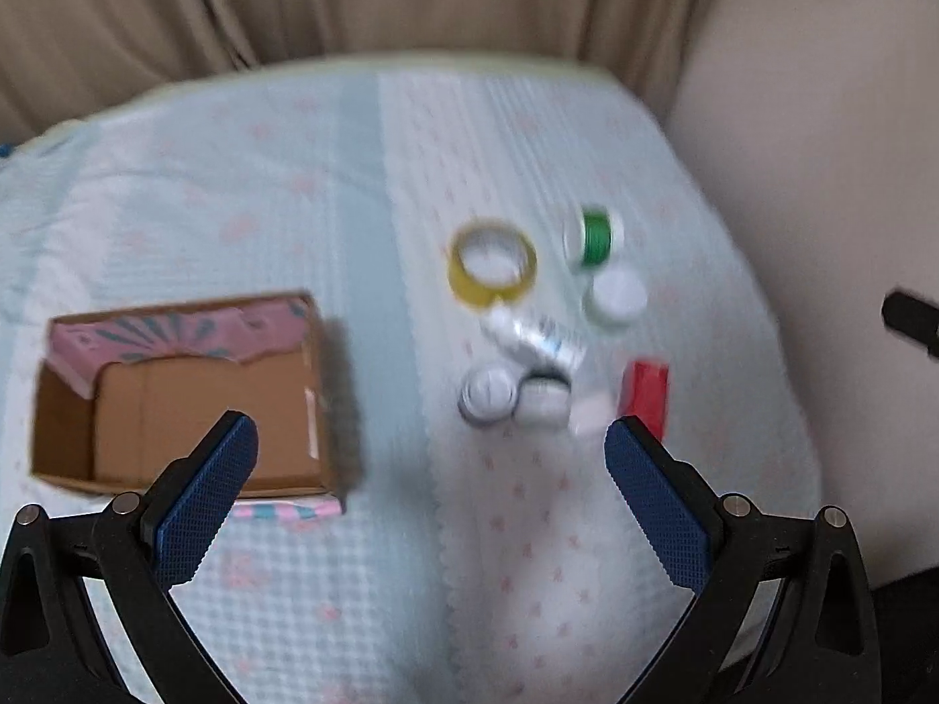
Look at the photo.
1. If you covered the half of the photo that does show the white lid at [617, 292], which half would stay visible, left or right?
left
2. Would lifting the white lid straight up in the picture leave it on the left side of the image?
no
